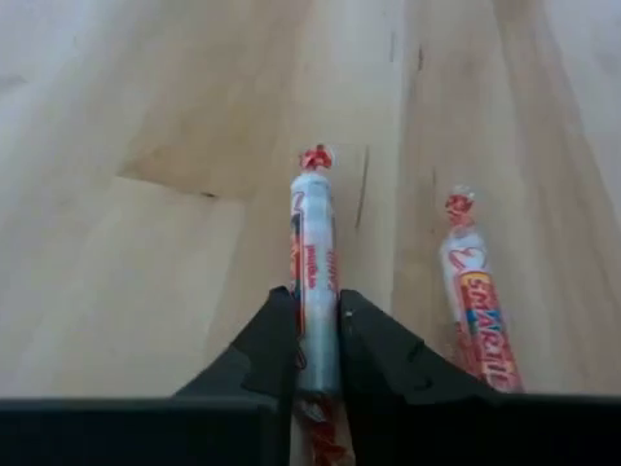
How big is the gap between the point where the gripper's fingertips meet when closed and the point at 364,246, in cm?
2.3

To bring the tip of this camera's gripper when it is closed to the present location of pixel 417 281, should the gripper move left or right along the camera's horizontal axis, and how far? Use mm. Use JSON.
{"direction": "right", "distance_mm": 28}

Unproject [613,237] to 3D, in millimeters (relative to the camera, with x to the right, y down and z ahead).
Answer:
(88, 1, 130)

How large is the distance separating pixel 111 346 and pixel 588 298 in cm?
12.2

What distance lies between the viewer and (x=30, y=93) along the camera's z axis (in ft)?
0.425

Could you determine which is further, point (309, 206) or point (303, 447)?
point (309, 206)

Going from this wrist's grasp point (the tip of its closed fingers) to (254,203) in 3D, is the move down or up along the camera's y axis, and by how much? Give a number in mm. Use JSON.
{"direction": "up", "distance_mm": 28}

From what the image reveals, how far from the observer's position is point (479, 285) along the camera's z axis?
0.338 feet

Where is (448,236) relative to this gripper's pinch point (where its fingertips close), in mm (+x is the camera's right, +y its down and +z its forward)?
(37, -19, 8)

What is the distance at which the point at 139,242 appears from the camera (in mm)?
107

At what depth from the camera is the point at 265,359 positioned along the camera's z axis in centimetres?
6.9

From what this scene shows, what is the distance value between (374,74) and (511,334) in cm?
10.0

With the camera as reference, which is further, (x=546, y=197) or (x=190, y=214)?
(x=546, y=197)

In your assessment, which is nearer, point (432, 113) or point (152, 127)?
point (152, 127)

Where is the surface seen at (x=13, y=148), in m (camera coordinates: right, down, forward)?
(-0.089, -0.025, 0.117)

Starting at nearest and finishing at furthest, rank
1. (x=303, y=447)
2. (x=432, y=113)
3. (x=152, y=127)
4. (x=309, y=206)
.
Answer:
(x=303, y=447) < (x=309, y=206) < (x=152, y=127) < (x=432, y=113)

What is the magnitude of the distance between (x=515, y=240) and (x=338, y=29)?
0.347 ft

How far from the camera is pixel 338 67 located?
0.156m

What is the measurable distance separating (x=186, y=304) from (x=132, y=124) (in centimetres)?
6.5

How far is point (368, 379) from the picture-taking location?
2.70 inches

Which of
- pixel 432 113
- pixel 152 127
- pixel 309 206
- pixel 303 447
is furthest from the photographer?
pixel 432 113

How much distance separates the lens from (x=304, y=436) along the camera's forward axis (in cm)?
8.5

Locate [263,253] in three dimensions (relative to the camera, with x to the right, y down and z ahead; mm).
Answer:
(-13, 5, 110)

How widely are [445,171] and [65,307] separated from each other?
0.375 feet

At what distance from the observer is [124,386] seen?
0.088 m

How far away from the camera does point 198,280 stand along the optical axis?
10.4cm

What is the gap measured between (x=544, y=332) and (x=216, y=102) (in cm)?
11.7
